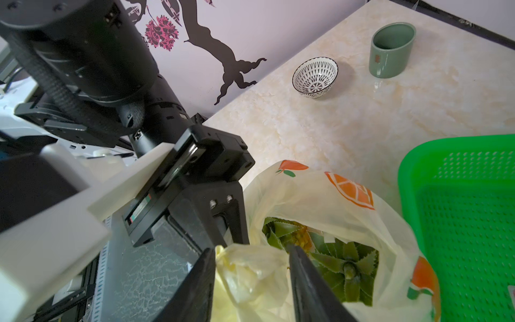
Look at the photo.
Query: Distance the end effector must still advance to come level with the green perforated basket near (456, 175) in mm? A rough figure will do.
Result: 196
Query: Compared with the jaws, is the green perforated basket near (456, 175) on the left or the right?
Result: right
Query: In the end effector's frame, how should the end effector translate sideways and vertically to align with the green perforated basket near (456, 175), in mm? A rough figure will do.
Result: right: 343; down: 76
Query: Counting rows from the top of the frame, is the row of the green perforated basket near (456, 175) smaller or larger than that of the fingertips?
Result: smaller
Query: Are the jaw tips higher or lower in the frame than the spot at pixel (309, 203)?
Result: lower
